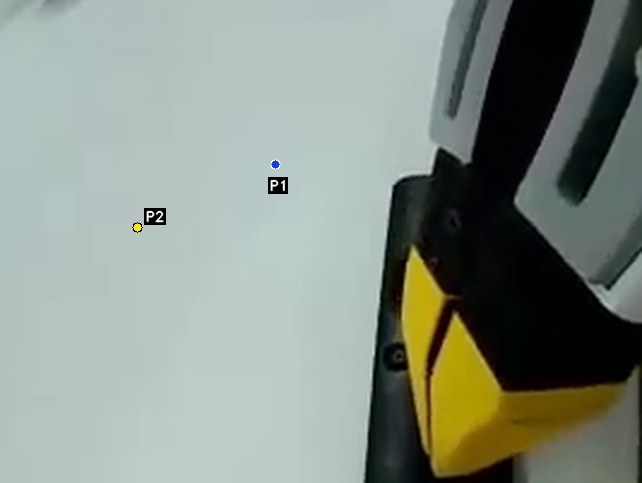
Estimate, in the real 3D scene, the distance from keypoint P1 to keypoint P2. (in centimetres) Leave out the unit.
6.4

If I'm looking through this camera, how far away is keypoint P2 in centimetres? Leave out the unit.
20.6

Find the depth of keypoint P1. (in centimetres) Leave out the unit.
21.1

